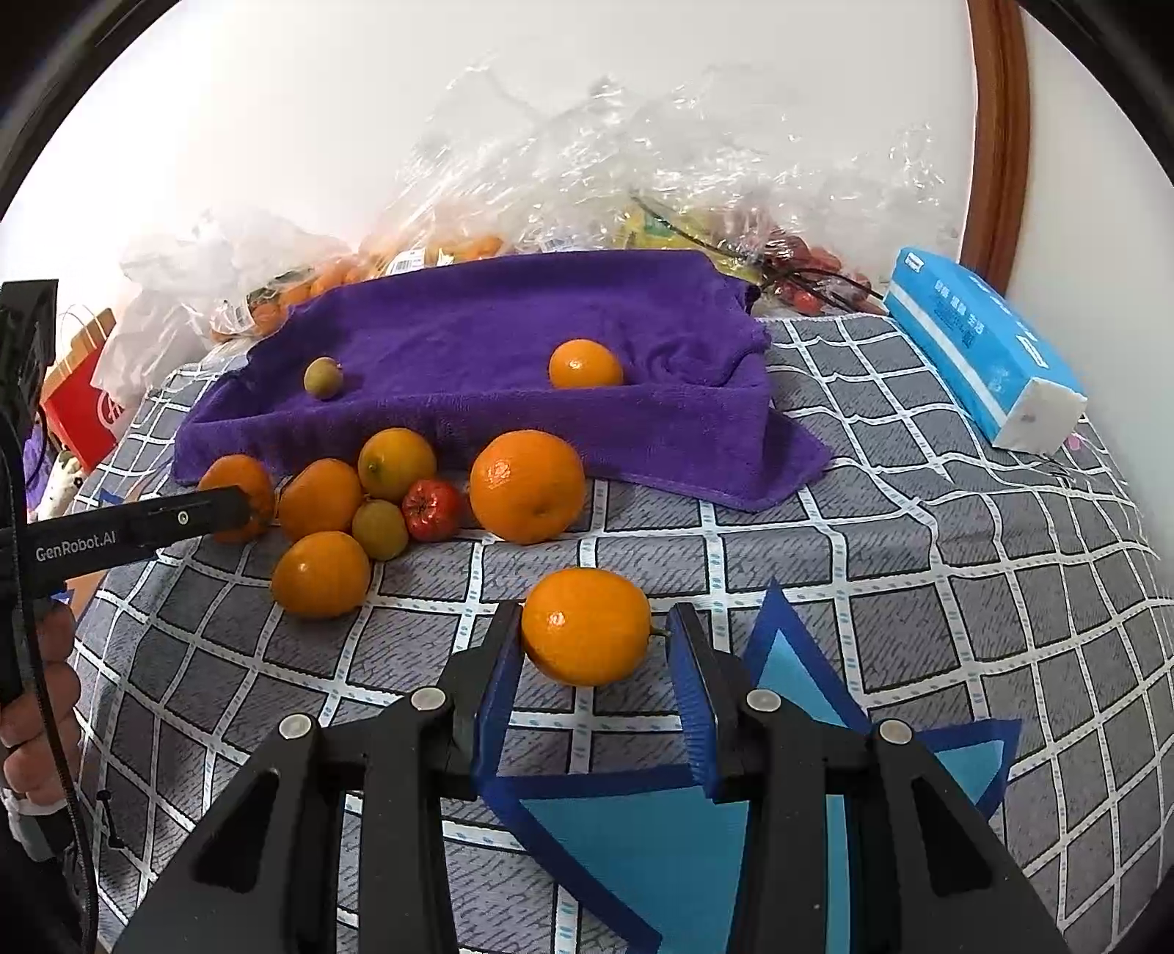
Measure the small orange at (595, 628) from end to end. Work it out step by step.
Physical size: about 3.1 cm
Opposite edges: (521, 616), (649, 637)
Size in the image = sqrt((649 - 521)^2 + (637 - 616)^2) = 130 px
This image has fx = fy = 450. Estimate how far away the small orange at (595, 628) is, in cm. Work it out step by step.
Distance = focal length * physical size / size in the image = 450 * 3.1 / 130 = 10.7 cm
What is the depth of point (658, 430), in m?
0.172
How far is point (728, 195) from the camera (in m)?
0.290
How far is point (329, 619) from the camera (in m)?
0.146
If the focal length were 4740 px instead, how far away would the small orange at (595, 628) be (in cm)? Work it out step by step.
Distance = focal length * physical size / size in the image = 4740 * 3.1 / 130 = 113.0 cm
